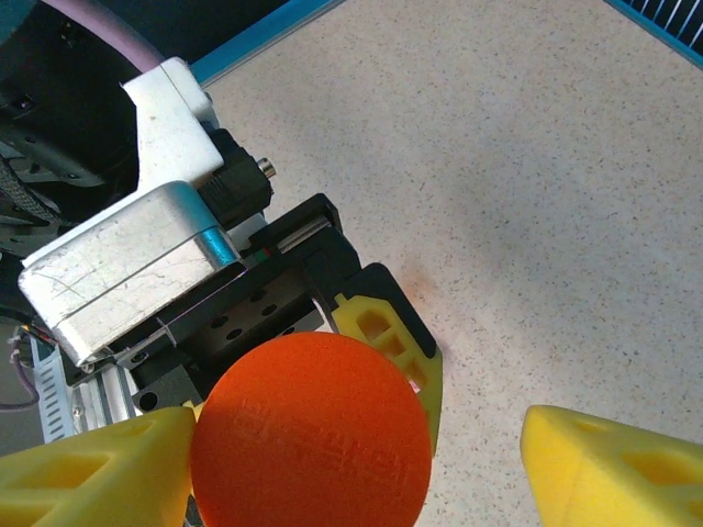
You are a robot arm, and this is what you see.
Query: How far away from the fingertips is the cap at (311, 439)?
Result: 1.2 centimetres
